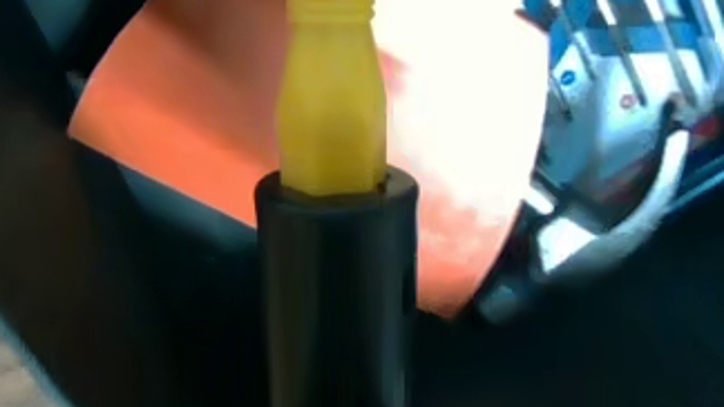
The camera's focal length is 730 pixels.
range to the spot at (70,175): 15.1 centimetres
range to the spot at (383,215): 7.6 centimetres
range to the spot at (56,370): 12.1 centimetres
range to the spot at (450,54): 14.3 centimetres
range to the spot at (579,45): 17.5 centimetres
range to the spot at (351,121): 7.7 centimetres
